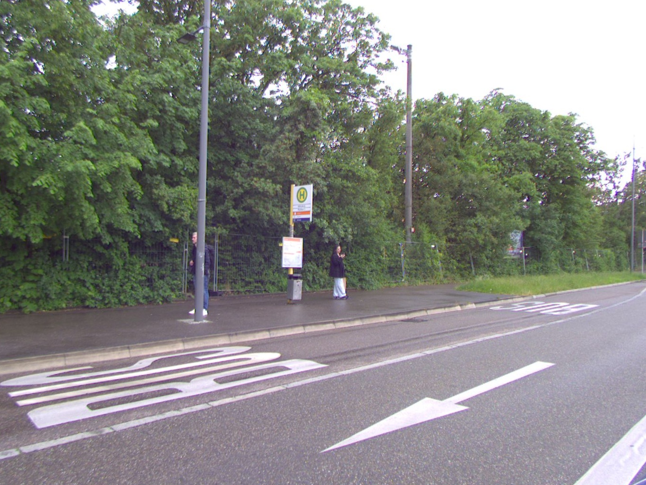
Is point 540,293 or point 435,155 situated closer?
point 540,293

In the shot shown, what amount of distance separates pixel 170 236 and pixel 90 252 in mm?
2261

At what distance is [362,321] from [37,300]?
7889 millimetres

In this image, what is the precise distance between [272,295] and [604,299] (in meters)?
12.5

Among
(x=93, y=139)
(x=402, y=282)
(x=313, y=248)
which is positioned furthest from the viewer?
(x=402, y=282)

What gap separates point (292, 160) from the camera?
17.5m

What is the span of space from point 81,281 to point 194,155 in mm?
5636

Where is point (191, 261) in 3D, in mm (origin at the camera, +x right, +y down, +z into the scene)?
(-3128, 430, 10911)

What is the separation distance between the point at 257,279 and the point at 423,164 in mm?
13977

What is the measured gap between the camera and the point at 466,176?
28.3 metres

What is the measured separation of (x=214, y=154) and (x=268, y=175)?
1968 mm

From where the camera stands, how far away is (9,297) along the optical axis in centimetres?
1002

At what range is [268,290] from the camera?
16427mm

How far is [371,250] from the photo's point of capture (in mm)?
20660

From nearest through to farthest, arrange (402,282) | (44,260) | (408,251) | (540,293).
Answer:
1. (44,260)
2. (540,293)
3. (402,282)
4. (408,251)

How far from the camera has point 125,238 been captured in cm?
1255

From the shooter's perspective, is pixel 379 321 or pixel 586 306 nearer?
pixel 379 321

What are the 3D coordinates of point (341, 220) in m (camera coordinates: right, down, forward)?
(0.68, -0.79, 18.30)

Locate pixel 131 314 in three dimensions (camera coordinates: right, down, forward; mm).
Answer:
(-4411, 1600, 10394)

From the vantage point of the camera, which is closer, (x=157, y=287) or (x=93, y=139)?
(x=93, y=139)

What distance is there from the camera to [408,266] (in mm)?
22597

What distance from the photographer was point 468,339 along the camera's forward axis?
9.30 m

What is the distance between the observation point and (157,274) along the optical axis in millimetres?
13349
